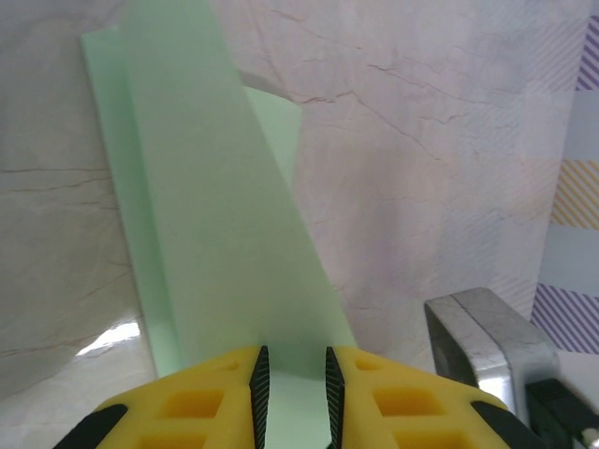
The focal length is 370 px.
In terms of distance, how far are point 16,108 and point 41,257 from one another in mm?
34

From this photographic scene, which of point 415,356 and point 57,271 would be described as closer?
point 57,271

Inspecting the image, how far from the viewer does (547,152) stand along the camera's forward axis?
0.377 m

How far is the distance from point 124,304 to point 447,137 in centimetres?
19.5

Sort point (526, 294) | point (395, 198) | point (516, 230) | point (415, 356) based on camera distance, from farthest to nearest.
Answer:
point (526, 294) > point (516, 230) > point (415, 356) > point (395, 198)

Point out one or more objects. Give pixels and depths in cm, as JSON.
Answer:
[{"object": "folded paper", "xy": [215, 224], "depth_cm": 9.4}]

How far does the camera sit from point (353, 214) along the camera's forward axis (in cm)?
16.7

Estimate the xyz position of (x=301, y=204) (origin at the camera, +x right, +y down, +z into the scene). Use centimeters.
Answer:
(0.3, -0.8, 14.3)

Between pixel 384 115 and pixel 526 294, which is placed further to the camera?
pixel 526 294

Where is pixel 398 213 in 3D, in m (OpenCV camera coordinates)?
(0.055, -0.006, 0.194)

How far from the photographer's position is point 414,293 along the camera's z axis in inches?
8.84

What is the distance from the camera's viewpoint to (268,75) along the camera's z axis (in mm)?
121

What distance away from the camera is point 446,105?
0.685 feet

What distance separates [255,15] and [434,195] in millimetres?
151

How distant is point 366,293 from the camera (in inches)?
7.36

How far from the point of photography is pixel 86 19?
83 mm

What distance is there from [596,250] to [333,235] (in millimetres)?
485

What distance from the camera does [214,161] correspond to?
0.093 m
